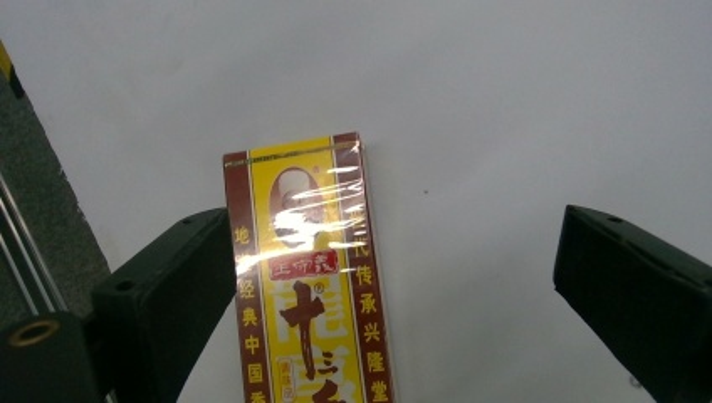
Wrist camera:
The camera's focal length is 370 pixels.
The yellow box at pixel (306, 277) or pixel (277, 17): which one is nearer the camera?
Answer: It's the yellow box at pixel (306, 277).
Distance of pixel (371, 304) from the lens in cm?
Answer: Roughly 14.3 cm from the viewpoint.
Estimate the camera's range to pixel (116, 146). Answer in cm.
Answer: Its depth is about 18.9 cm.
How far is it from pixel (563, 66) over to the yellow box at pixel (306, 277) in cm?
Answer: I'd say 14.9 cm.
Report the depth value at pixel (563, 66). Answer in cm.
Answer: About 16.6 cm.
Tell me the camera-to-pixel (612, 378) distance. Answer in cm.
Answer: 15.2 cm, roughly.
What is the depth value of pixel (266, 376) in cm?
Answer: It's roughly 14.5 cm from the lens.
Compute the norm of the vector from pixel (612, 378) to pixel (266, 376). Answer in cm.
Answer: Somewhere around 14.4 cm.
